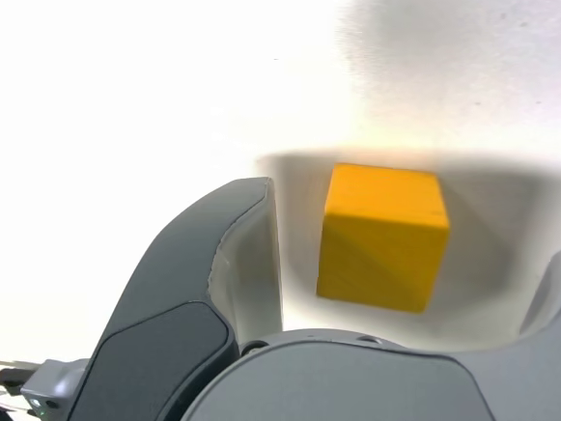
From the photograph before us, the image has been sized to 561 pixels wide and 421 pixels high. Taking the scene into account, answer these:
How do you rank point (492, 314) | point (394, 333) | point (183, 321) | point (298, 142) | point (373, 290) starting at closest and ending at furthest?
point (183, 321), point (373, 290), point (298, 142), point (492, 314), point (394, 333)

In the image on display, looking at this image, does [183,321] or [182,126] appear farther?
[182,126]

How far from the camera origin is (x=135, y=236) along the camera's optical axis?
0.21m

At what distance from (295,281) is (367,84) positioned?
10.5 centimetres

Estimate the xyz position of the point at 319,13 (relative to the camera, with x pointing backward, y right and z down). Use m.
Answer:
(-0.133, 0.014, -0.069)

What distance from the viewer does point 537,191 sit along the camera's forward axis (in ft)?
0.49

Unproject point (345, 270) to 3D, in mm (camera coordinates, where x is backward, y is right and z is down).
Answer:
(-132, 22, 21)

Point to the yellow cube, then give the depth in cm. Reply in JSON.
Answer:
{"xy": [383, 236], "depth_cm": 12.4}

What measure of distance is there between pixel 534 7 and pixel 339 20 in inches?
2.36

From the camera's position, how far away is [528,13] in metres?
0.12

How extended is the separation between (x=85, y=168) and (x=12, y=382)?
0.730ft

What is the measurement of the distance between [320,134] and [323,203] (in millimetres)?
32

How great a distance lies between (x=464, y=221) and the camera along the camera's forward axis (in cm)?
16.1

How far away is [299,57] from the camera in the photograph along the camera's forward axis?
0.14 meters

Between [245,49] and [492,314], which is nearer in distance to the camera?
[245,49]

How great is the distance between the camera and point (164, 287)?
0.08m

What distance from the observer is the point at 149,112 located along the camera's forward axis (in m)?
0.17

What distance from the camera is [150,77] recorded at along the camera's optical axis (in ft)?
0.52
